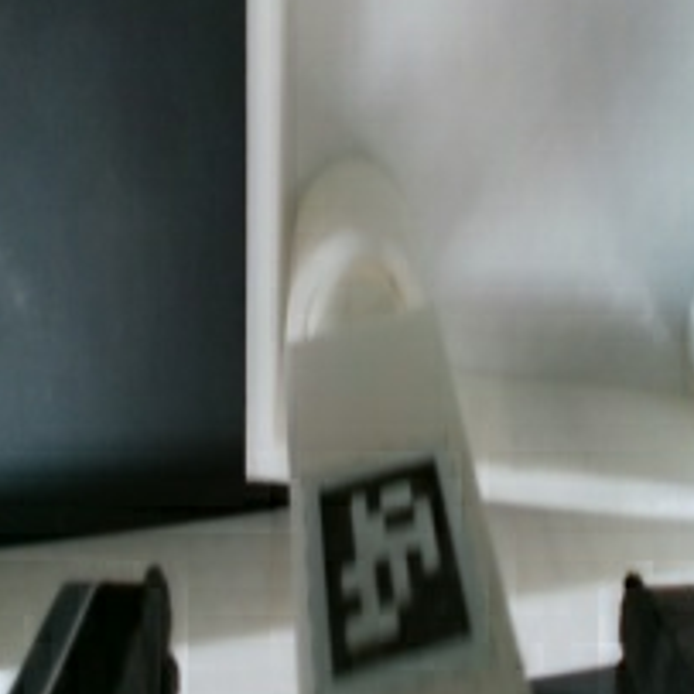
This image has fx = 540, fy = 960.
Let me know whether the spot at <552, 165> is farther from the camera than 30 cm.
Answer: No.
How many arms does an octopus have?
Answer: An octopus has eight arms.
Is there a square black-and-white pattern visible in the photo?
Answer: Yes, a square black-and-white pattern is visible.
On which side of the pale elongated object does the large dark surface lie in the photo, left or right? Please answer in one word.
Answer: Left
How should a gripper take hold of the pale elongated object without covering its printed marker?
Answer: Grip it gently by its sides.
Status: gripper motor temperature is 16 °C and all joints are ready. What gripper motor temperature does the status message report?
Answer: 16 °C
